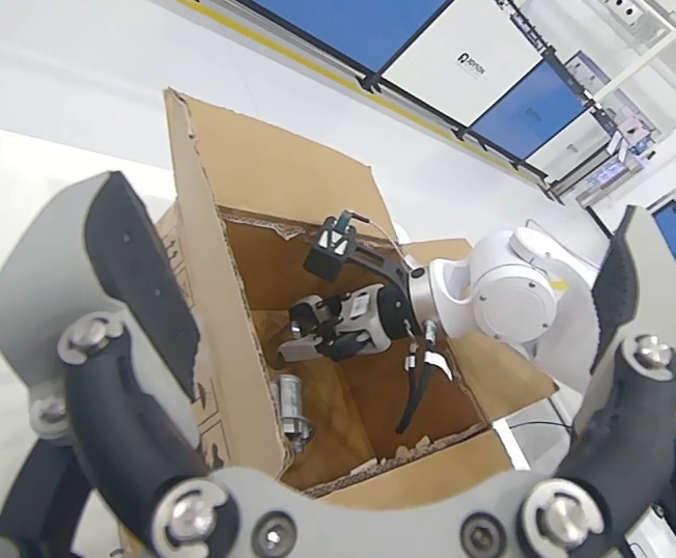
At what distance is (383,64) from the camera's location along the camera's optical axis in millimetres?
3215

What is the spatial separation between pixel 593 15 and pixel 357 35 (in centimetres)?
449.8

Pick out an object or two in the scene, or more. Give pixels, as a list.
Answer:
- box (222, 222)

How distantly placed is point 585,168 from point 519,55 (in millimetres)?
2311

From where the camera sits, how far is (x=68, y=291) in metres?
0.09

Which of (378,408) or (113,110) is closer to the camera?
(378,408)

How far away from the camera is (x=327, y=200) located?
0.55 meters

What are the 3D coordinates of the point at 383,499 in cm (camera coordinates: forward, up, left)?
(38.2, -15.6, -3.3)

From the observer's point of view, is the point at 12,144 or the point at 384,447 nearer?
the point at 12,144

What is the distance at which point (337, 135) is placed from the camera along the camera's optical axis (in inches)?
103.41

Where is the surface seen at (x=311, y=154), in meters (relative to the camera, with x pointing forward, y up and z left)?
(0.573, 0.147, 0.031)

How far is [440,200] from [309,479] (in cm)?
274.3

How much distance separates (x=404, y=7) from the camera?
285.2 cm

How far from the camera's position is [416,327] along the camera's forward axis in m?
0.50

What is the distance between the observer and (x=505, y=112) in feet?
13.43

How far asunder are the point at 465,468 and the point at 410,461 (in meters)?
0.07

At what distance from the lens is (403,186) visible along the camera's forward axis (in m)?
2.83
